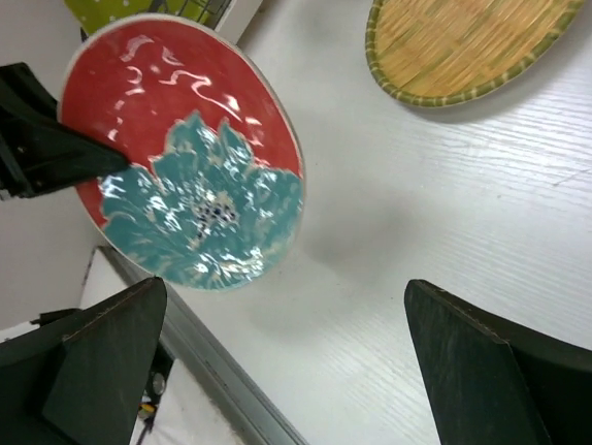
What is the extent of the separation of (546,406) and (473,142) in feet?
0.914

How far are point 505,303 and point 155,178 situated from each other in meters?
0.279

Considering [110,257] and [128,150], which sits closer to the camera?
[128,150]

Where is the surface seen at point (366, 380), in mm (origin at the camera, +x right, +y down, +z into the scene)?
(60, 133, 342)

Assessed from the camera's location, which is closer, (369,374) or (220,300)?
(369,374)

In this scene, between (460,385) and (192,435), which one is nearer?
(460,385)

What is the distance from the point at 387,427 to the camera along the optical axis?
32.1 centimetres

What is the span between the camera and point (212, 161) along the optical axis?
305 mm

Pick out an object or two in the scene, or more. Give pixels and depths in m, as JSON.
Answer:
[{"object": "held bowl", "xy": [188, 153], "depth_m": 0.311}]

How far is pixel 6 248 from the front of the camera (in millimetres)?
718

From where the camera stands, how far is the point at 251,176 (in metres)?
0.298

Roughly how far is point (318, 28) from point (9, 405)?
1.552 feet

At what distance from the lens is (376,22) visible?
376 millimetres

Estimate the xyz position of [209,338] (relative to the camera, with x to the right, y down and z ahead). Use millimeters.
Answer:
(-109, 146, 506)

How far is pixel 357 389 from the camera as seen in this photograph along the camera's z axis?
1.138 ft

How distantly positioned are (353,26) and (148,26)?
238 mm

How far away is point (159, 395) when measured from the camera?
1.849ft

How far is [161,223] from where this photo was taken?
34.3cm
